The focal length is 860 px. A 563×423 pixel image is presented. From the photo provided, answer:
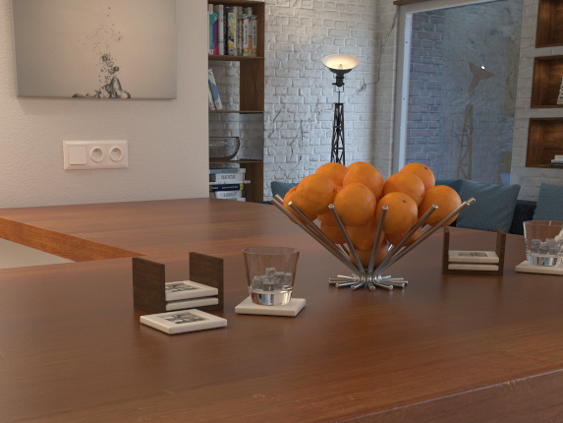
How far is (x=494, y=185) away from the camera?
22.4ft

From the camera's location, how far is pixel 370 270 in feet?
5.13

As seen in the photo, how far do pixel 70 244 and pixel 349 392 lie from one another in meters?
1.57

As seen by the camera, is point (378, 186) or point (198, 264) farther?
point (378, 186)

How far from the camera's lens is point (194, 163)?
142 inches

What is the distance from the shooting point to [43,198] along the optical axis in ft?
10.6

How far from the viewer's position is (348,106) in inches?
330

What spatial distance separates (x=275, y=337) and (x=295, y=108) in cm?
693

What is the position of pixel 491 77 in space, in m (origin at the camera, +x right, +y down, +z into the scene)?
(1.74, -1.09, 7.57)

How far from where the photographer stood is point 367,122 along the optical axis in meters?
8.55

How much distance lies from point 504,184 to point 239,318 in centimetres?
648

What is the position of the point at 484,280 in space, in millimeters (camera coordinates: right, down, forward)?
(384, 133, 1651)

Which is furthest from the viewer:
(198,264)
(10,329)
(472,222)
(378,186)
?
(472,222)

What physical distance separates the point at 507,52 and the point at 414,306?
6404 millimetres

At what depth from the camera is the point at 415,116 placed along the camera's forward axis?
830 cm

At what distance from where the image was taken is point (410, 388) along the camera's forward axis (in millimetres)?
950

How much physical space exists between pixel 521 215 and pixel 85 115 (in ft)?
13.9

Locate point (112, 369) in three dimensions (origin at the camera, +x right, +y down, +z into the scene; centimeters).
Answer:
(-20, 19, 101)

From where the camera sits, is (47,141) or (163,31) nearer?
(47,141)

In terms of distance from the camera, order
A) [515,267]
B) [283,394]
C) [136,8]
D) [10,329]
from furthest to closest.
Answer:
[136,8]
[515,267]
[10,329]
[283,394]

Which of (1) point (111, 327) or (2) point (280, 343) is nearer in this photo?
(2) point (280, 343)

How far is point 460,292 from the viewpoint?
5.01ft

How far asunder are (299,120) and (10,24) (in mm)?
5083
